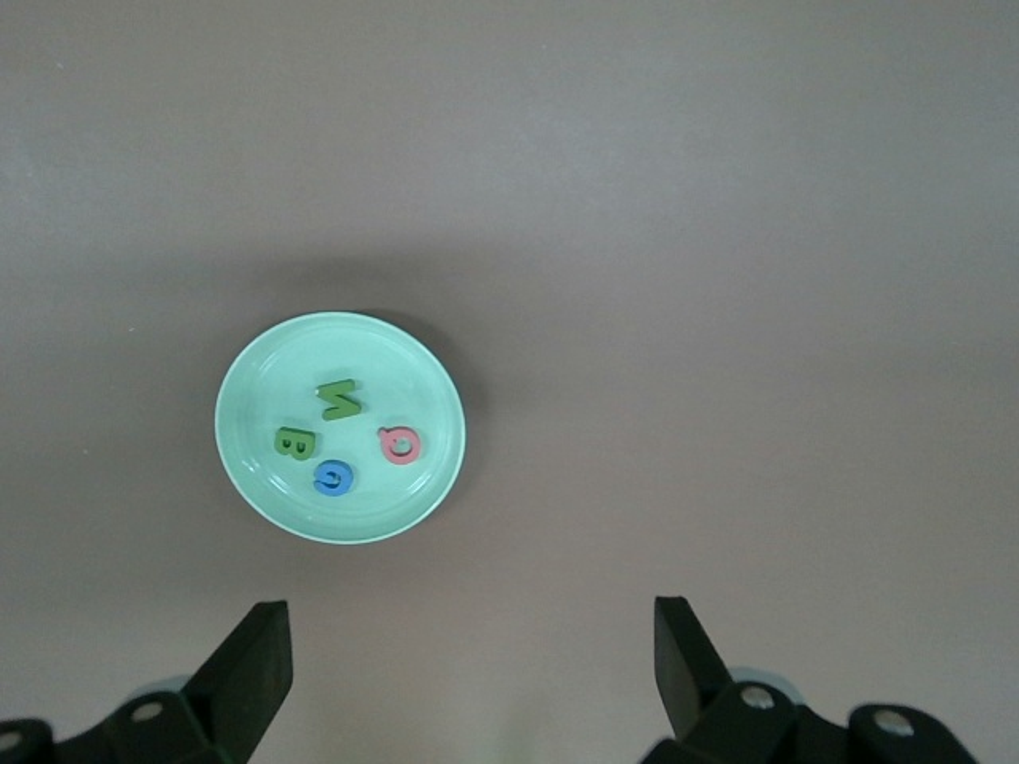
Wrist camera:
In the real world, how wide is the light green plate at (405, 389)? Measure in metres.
0.197 metres
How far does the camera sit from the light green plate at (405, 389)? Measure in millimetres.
509 millimetres
